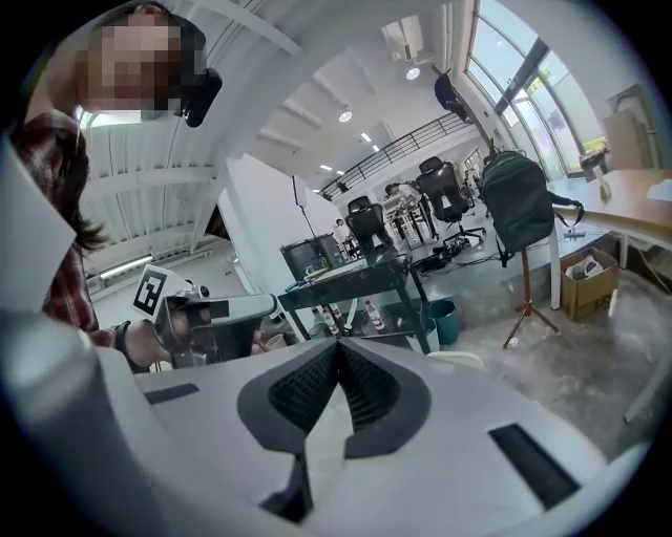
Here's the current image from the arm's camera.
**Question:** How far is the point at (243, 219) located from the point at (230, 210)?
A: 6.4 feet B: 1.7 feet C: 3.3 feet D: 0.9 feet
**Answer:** C: 3.3 feet

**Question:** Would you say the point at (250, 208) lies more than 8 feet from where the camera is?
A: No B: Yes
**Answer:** A: No

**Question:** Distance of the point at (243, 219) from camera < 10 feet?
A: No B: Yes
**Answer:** B: Yes

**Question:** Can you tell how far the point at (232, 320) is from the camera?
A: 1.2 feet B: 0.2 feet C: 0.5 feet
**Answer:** C: 0.5 feet

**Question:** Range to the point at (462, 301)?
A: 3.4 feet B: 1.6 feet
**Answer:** A: 3.4 feet

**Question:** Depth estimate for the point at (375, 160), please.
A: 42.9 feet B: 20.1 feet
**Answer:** B: 20.1 feet

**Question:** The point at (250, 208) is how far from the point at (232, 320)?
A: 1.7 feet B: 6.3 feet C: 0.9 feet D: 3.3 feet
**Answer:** B: 6.3 feet

